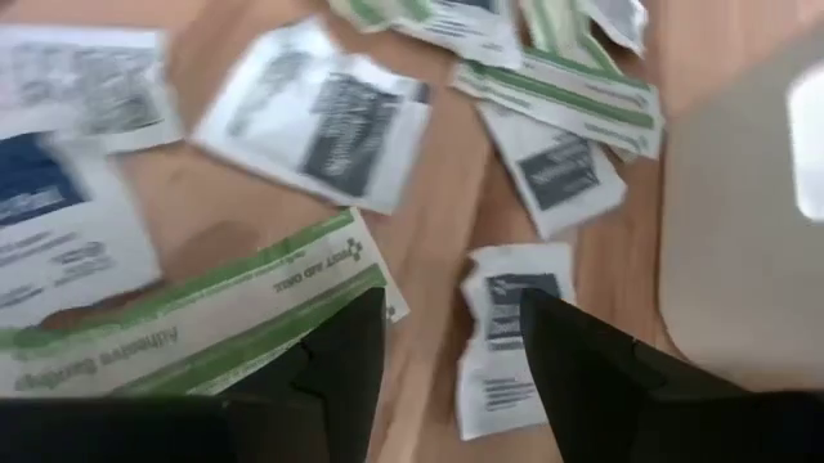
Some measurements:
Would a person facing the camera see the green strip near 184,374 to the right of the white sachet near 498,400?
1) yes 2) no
1)

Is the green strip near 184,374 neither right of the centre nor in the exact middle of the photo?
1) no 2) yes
2)

